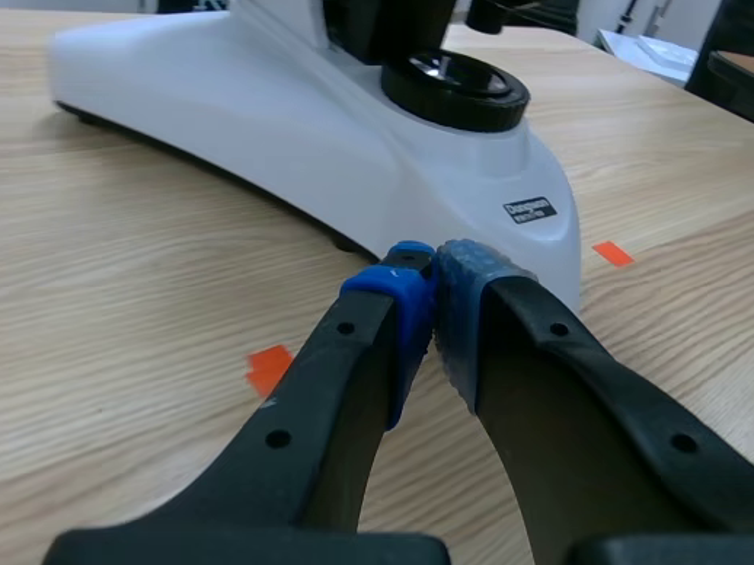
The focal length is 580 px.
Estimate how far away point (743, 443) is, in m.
0.23
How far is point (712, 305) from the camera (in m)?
0.31
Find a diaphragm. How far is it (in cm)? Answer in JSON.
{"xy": [466, 89], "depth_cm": 22.4}
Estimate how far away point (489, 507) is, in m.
0.18
